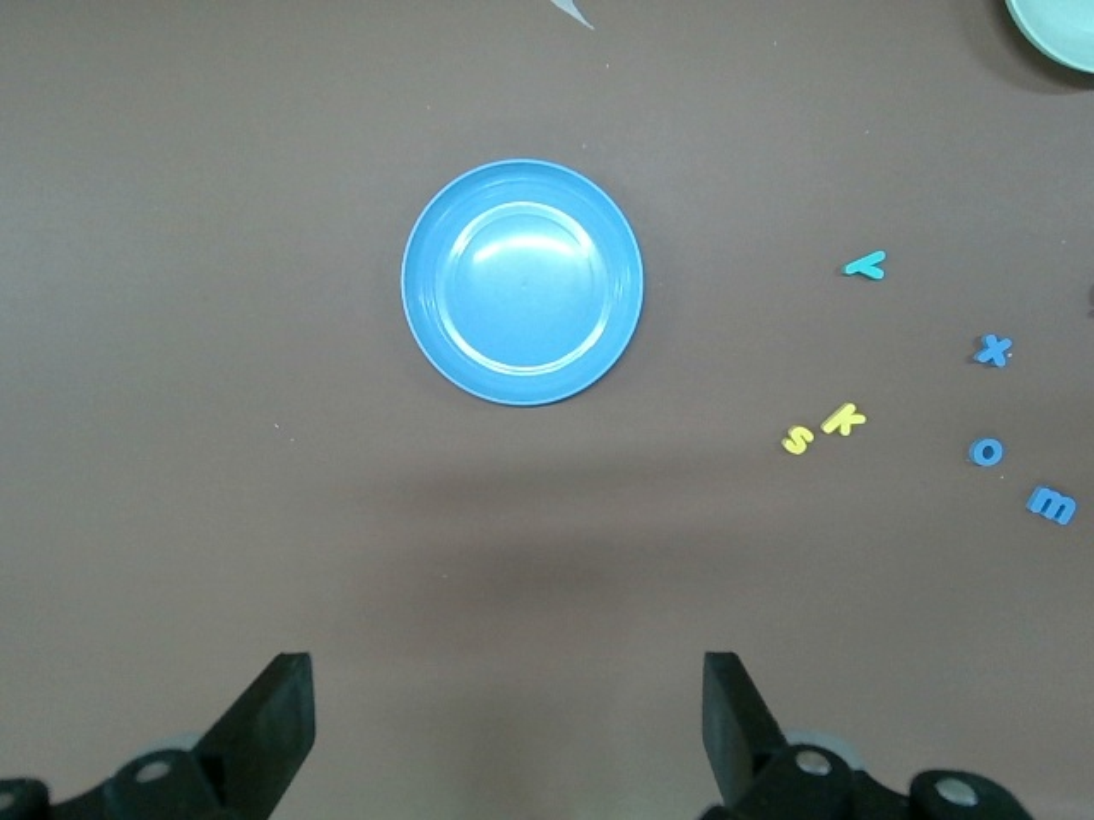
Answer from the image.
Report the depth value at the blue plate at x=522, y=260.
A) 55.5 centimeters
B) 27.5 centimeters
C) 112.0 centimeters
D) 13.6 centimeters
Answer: A
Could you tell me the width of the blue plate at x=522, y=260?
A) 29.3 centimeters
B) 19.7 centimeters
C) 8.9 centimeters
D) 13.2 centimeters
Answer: B
